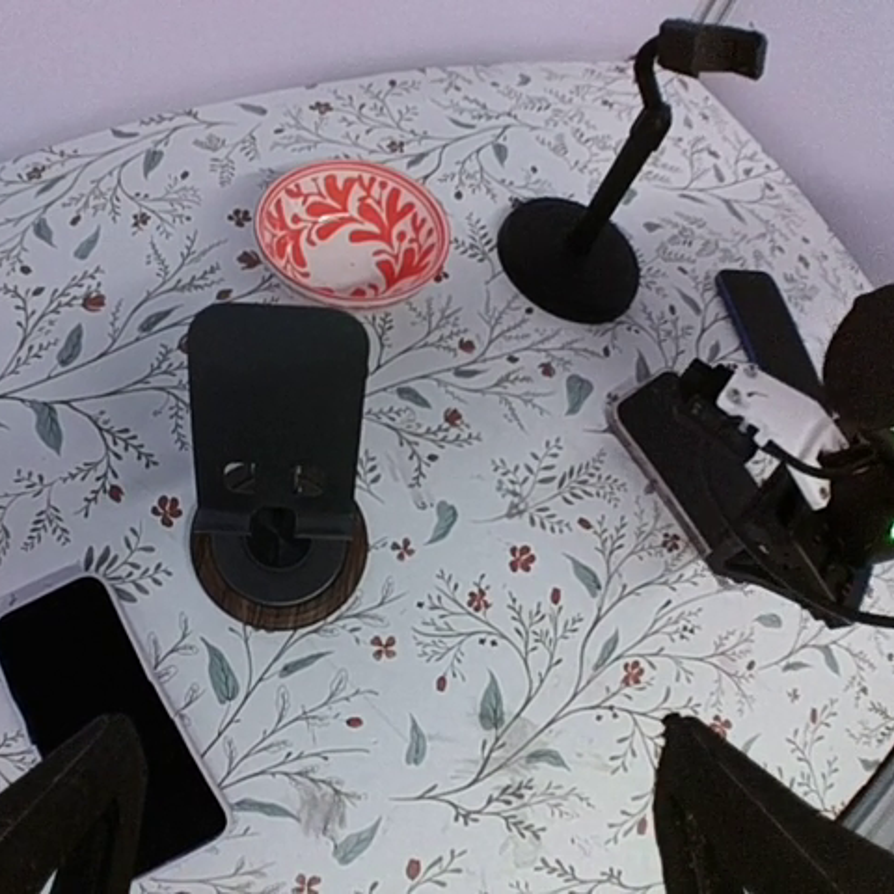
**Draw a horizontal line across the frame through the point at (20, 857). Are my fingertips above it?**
yes

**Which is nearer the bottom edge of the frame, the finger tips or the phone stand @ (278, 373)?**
the finger tips

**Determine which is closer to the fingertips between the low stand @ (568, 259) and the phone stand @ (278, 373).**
phone stand

